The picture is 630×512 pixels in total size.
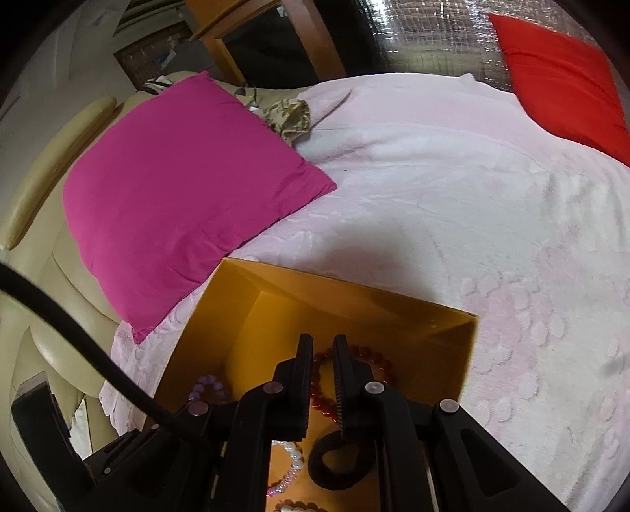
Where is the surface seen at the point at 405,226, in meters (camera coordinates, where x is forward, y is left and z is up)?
(0.233, -0.088, 0.052)

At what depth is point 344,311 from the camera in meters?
0.179

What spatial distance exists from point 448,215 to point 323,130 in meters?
0.261

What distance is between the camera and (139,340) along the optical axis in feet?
0.991

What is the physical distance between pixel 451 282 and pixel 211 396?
23.6 cm

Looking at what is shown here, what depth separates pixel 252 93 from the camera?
438mm

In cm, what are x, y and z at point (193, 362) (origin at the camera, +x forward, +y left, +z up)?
(18.8, 11.4, -7.7)

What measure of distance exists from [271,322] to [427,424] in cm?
17.6

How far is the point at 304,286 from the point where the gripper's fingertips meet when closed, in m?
0.053

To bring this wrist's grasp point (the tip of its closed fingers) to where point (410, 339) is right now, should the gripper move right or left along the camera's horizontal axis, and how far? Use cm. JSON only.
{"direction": "right", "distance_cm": 6.3}

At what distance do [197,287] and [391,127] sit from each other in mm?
371

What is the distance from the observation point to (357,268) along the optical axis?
224mm

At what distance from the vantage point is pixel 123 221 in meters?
0.235

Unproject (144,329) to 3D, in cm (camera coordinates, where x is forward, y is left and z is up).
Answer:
(29.7, 26.9, -8.1)

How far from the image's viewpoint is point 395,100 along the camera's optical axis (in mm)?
299

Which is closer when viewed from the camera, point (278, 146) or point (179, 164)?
point (179, 164)

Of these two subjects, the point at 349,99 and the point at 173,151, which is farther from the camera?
the point at 349,99

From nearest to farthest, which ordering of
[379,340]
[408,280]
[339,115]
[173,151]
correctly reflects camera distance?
[379,340] → [408,280] → [173,151] → [339,115]

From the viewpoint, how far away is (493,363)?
0.132 meters

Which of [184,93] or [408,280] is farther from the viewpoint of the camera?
[184,93]

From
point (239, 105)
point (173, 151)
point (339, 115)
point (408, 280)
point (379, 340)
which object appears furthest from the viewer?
point (339, 115)

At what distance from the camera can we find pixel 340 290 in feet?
0.490

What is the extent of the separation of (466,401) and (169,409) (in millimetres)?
244

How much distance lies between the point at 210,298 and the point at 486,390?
230mm

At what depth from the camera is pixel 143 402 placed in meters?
0.040

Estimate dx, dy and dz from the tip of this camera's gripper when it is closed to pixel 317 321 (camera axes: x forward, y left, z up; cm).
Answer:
(7.0, 0.3, 0.0)

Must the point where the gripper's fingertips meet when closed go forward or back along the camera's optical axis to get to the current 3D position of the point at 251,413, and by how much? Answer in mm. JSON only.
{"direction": "back", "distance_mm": 66}
